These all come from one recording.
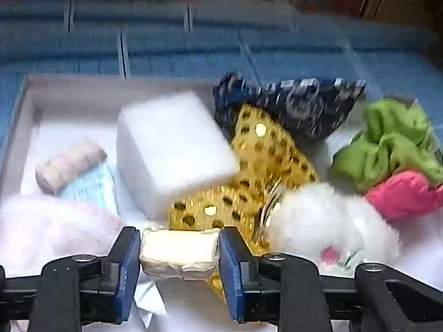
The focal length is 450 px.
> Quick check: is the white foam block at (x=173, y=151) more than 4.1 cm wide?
yes
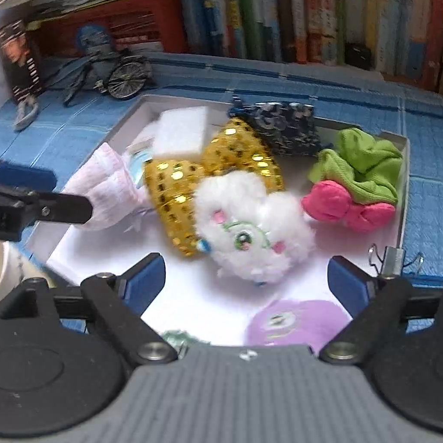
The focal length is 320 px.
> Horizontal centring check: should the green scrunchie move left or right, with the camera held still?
left
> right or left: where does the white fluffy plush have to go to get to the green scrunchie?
right
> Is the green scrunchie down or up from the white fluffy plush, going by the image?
up
